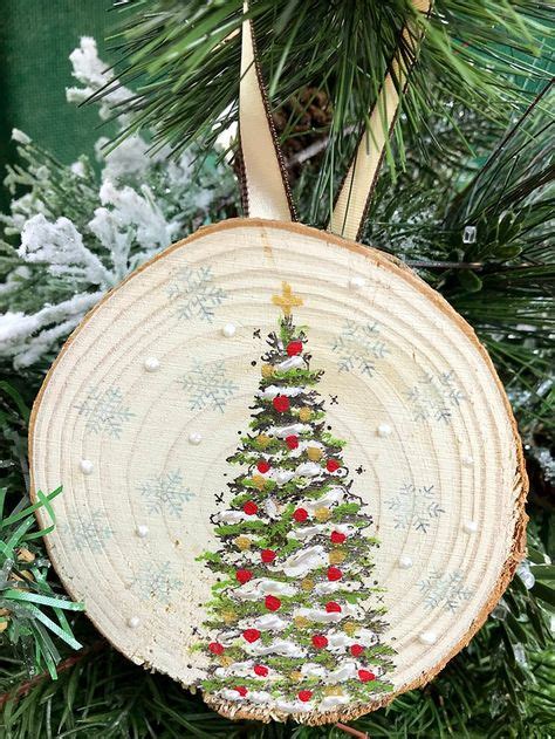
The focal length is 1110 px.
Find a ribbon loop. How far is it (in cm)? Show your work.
Position in the image: (260, 143)
Edge pixels: (244, 5), (269, 218)
Size in the image = √((269 − 244)² + (218 − 5)²) = 214 px
Real size ≈ 3.8 cm
Depth = focal length × real size / size in the image = 1110 × 3.8 / 214 = 19.7 cm
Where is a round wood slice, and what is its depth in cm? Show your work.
Position in the image: (196, 412)
Edge pixels: (34, 412), (526, 483)
Size in the image = √((526 − 34)² + (483 − 412)²) = 497 px
Real size ≈ 9.2 cm
Depth = focal length × real size / size in the image = 1110 × 9.2 / 497 = 20.5 cm
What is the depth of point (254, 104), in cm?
19.3
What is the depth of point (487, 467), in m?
0.20
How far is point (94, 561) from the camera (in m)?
0.22
